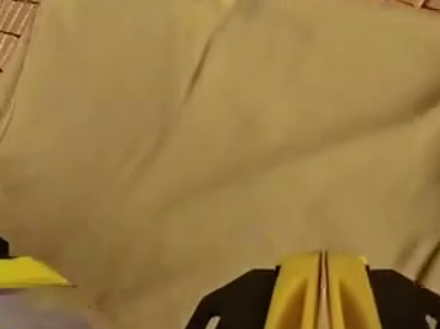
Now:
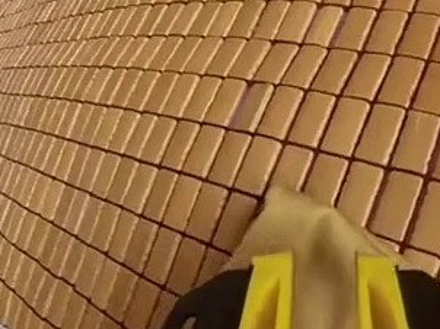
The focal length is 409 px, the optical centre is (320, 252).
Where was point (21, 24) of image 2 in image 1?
out of view
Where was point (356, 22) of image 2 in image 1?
out of view
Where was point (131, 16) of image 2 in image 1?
out of view
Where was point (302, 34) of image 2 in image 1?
out of view
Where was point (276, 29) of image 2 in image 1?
out of view
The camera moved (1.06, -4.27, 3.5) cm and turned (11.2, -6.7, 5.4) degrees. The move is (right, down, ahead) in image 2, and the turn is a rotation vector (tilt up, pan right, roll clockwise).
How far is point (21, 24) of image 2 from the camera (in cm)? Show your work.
Match in image 1: out of view, so can't triangulate
Estimated depth ≈ 53.3 cm
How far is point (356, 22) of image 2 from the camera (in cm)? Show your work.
Match in image 1: out of view, so can't triangulate
Estimated depth ≈ 27.7 cm
